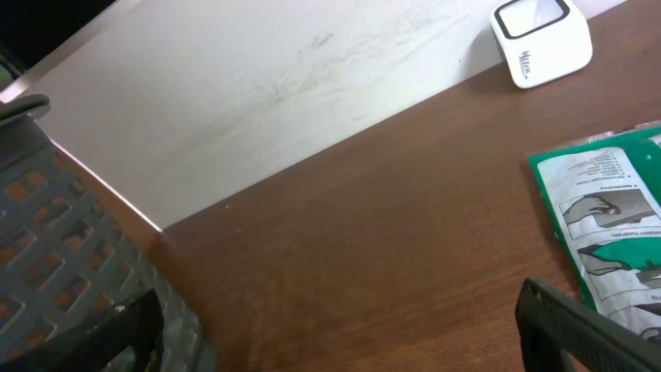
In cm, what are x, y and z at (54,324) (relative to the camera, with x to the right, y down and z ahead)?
(-19.0, 9.5, 22.7)

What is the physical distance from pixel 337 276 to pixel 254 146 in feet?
1.201

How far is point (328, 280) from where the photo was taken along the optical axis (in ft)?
1.168

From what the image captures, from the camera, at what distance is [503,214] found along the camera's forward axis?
306 millimetres

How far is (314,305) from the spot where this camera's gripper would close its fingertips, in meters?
0.258

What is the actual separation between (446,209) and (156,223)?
647 mm

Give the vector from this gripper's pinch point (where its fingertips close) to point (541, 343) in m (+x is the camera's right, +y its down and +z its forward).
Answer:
(0.049, 0.002, -0.019)

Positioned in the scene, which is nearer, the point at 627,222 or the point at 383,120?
the point at 627,222

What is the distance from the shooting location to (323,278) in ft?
1.190

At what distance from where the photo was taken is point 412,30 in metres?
0.531

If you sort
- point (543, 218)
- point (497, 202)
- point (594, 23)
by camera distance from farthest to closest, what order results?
point (594, 23)
point (497, 202)
point (543, 218)

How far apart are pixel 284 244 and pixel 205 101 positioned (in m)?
0.316

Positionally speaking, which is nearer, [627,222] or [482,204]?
[627,222]

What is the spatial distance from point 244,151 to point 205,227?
0.165m

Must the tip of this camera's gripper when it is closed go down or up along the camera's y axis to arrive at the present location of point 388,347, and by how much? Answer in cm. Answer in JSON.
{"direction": "down", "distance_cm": 9.3}

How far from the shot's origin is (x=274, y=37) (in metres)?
0.541

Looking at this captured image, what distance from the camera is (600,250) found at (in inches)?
8.65

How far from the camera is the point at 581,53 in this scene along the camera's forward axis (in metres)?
0.408

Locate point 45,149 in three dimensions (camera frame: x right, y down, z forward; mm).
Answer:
(-237, -31, 275)

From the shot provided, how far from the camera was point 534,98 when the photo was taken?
422mm

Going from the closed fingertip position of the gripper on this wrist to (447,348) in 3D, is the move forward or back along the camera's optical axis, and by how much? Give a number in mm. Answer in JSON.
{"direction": "forward", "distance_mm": 143}

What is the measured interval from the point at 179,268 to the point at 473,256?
476 mm

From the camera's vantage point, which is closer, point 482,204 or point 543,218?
point 543,218

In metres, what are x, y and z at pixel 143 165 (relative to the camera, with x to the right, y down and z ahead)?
(-0.379, -0.041, 0.669)

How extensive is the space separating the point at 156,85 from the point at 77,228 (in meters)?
0.393

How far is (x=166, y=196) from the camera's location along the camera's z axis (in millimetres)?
705

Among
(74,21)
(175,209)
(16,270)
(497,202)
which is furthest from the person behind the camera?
(175,209)
